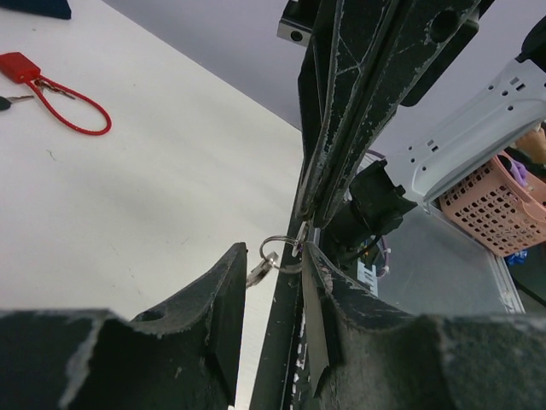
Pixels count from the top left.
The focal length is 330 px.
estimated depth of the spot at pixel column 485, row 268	797 mm
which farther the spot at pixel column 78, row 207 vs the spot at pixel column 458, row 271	The spot at pixel column 458, row 271
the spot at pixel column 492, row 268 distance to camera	810 mm
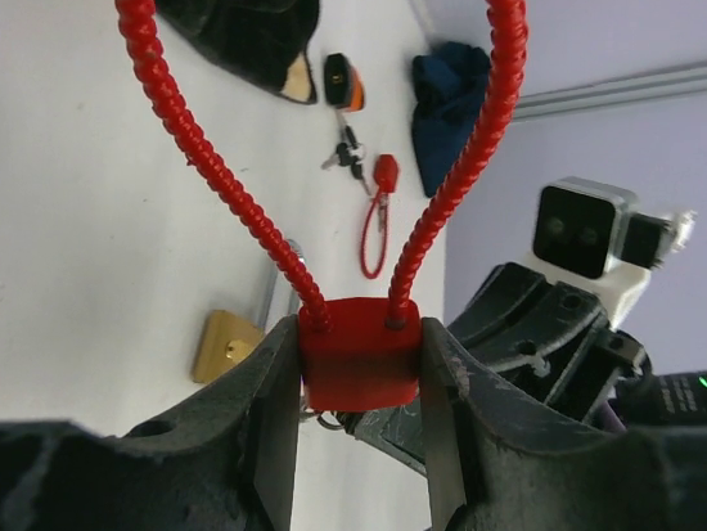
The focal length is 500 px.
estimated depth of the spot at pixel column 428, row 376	118 mm
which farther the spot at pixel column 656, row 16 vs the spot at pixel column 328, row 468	The spot at pixel column 656, row 16
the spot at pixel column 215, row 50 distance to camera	310 mm
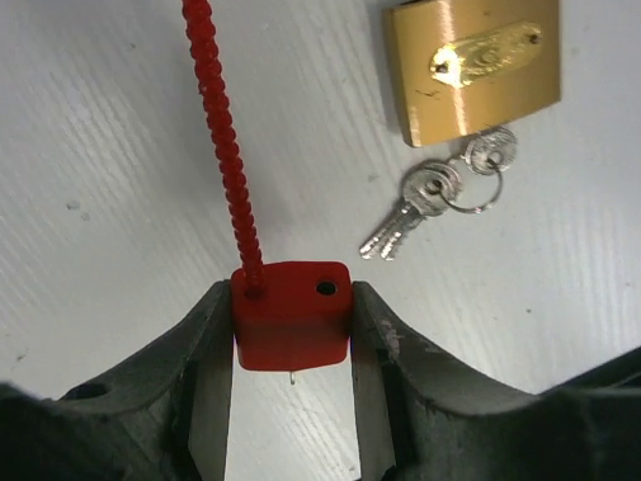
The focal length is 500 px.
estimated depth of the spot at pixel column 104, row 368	196 mm
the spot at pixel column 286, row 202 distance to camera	179 mm
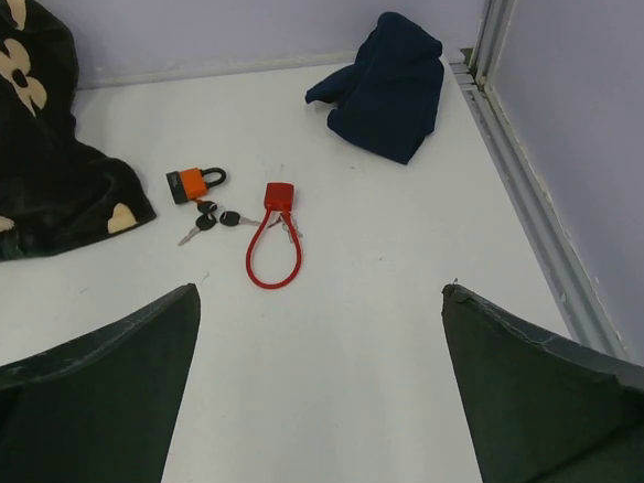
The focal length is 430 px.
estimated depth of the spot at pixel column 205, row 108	652 mm
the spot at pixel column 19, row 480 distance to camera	65 mm
